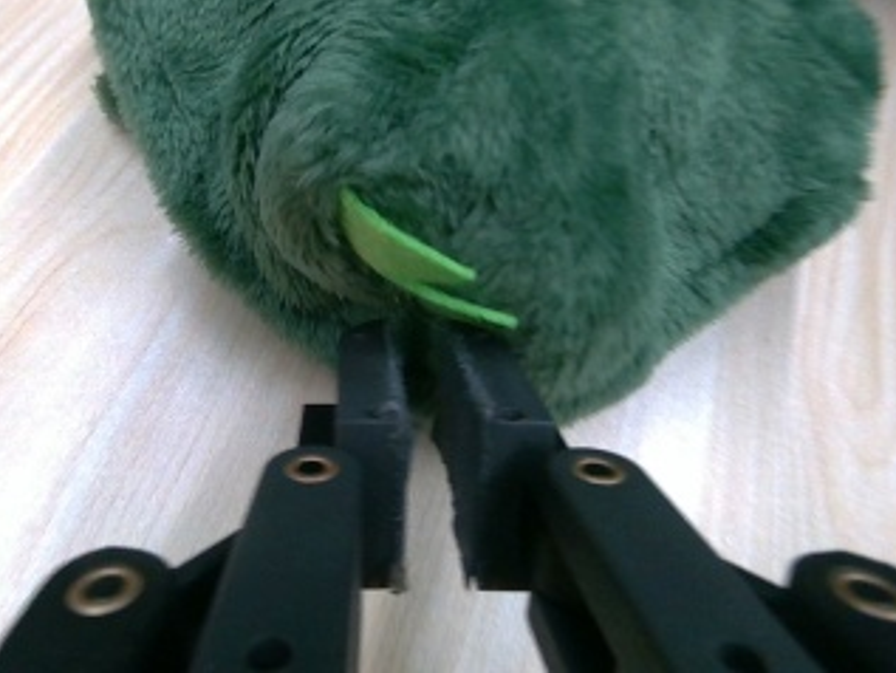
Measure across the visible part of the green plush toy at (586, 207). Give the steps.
Real size ≈ 13.0 cm
Endpoints: (165, 207), (857, 207)
Apparent size = 857 - 165 = 692 px
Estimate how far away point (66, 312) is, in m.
0.14
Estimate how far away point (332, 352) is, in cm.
11.7
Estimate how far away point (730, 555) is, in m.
0.13
